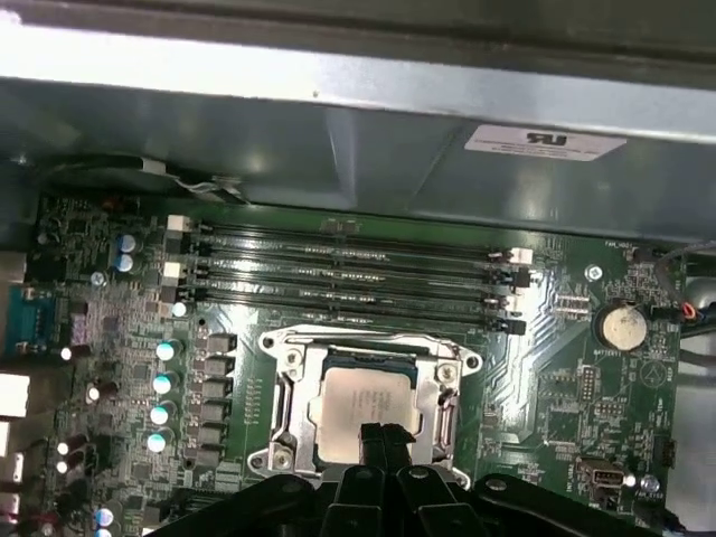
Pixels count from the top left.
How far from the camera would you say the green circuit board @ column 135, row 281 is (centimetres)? 20.4
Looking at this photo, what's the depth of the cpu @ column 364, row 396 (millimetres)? 195
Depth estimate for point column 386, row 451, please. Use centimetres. 13.2
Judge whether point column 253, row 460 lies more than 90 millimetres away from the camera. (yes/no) yes
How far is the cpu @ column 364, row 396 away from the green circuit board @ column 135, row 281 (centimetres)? 11.7
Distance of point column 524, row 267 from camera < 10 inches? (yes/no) yes
